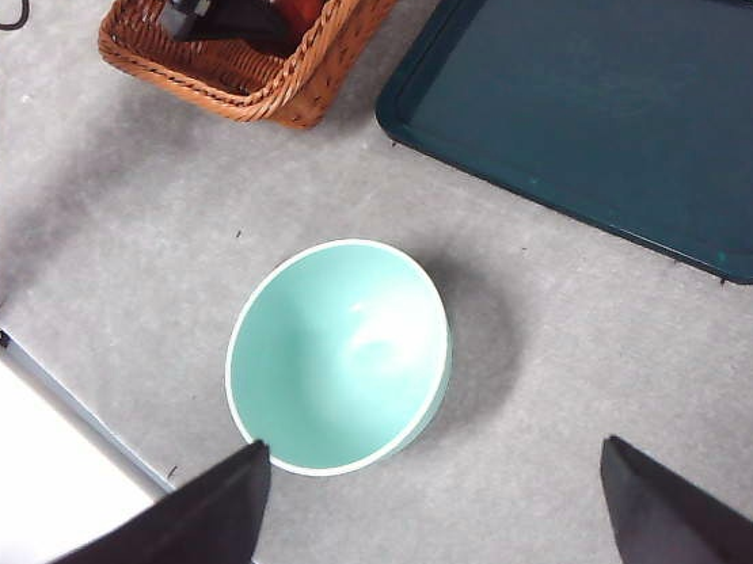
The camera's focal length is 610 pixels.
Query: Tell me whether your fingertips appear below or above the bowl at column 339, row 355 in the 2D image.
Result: below
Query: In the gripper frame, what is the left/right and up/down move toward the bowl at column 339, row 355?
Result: 2.1 inches to the left / 2.9 inches down
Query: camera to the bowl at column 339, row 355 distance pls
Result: 13.4 inches
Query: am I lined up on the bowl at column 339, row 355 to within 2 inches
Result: no
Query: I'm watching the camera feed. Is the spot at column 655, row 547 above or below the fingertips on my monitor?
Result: below
